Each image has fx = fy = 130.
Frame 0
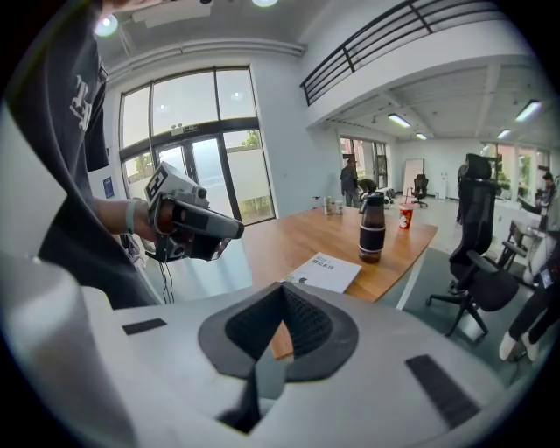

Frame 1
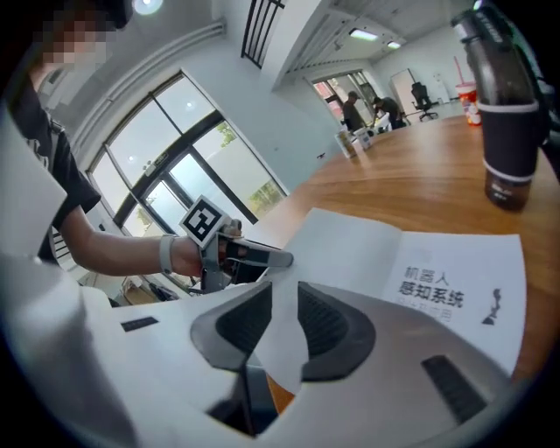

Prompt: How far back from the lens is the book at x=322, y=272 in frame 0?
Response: 44 centimetres, roughly.

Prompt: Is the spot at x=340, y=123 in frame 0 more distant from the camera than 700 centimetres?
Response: No.

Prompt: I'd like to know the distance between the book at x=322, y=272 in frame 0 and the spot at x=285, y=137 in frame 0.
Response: I'd say 333 centimetres.

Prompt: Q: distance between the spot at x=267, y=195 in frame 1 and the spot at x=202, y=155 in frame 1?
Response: Roughly 171 centimetres in a straight line.

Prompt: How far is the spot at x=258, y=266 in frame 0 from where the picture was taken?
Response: The camera is 56 centimetres from the spot at x=258, y=266 in frame 0.

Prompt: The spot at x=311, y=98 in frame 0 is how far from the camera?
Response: Its depth is about 270 centimetres.

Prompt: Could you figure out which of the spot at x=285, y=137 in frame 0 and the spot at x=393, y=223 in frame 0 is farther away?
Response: The spot at x=285, y=137 in frame 0 is further away.

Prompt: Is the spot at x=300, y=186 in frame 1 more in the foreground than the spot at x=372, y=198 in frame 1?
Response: No.

